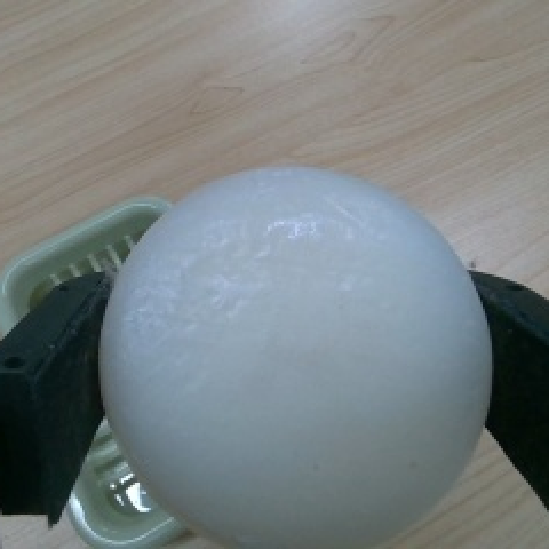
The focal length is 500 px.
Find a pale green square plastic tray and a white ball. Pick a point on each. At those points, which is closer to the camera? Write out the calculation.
Pale green square plastic tray: pixel (117, 518), depth: about 16.4 cm
White ball: pixel (298, 360), depth: about 7.1 cm
Depths: 7.1 < 16.4
Answer: white ball
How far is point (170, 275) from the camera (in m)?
0.077
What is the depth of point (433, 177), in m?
0.240
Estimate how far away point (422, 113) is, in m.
0.254
